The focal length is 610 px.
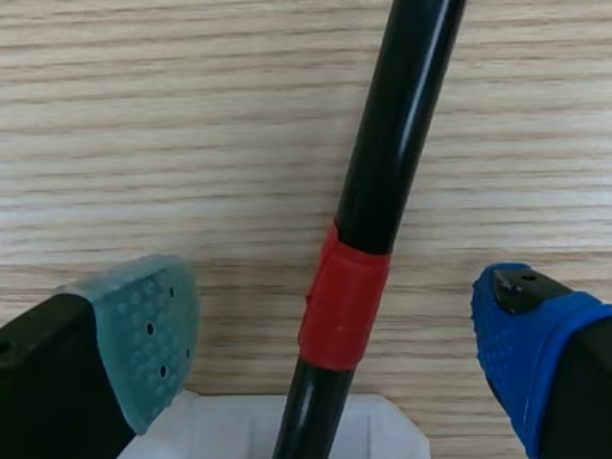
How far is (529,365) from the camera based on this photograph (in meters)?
0.106

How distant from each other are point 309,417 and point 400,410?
0.049 m

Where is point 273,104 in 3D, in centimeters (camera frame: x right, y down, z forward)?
(-0.7, -2.6, 13.3)

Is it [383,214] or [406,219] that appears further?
[406,219]

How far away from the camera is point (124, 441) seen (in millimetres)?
121

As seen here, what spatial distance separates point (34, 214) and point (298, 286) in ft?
0.208

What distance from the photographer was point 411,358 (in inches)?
6.06

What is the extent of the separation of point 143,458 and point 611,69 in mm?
139

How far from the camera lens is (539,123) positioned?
0.127 meters

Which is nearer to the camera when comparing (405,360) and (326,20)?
(326,20)

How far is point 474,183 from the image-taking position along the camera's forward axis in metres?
0.134

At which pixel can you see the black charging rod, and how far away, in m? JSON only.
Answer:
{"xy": [397, 98], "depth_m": 0.102}

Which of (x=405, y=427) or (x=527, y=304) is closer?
(x=527, y=304)

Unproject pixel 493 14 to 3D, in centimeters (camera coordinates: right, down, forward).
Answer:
(3.8, -4.3, 12.0)

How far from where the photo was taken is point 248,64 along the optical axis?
5.14 inches

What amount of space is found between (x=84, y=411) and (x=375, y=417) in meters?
0.072

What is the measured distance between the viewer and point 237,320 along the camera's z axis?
15.6 centimetres

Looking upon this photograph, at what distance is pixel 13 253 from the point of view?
0.156m
